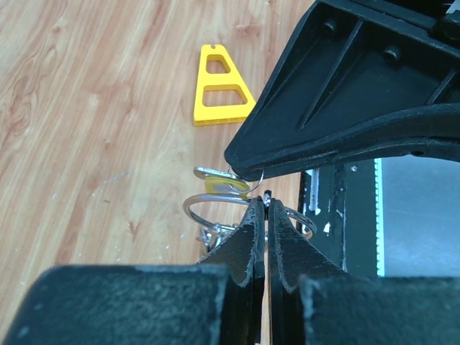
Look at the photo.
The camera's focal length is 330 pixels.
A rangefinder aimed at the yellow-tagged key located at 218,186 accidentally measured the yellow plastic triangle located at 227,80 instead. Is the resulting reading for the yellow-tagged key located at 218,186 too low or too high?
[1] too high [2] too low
1
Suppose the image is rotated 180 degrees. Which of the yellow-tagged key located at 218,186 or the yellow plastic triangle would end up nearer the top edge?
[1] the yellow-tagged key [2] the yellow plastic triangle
1
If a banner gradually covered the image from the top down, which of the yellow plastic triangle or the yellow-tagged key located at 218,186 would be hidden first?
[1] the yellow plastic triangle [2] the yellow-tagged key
1
